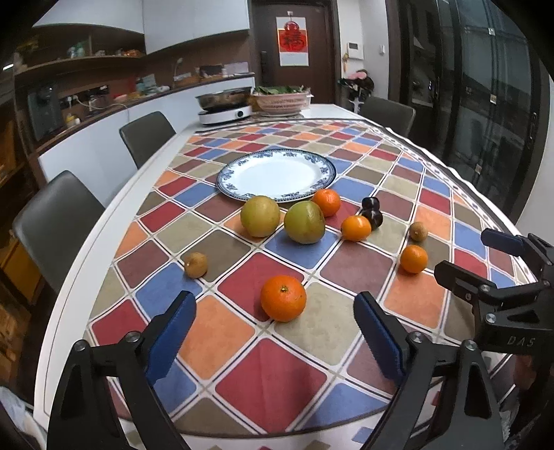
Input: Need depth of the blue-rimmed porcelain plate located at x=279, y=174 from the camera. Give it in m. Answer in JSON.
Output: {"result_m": 0.387}
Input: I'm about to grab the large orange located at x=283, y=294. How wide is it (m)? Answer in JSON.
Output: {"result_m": 0.038}
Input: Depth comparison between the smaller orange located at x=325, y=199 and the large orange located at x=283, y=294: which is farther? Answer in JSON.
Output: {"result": "smaller orange"}
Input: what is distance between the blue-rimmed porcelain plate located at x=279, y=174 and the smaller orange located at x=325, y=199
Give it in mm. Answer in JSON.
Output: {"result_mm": 147}
